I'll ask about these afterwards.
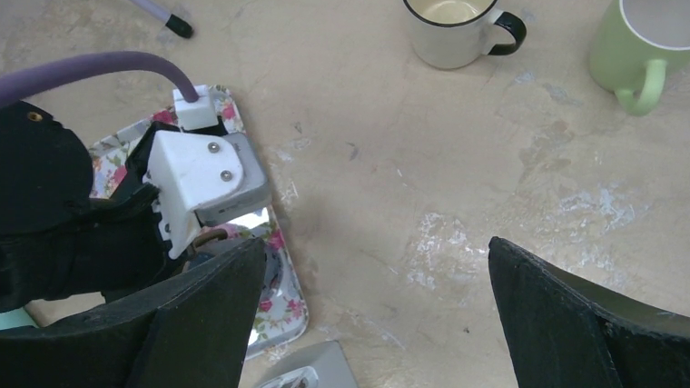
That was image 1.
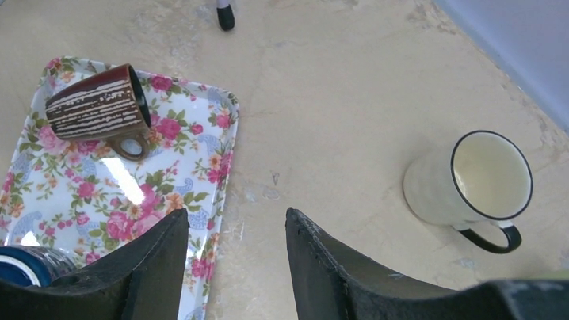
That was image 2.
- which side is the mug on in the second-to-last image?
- Right
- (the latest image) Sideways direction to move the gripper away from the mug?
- Right
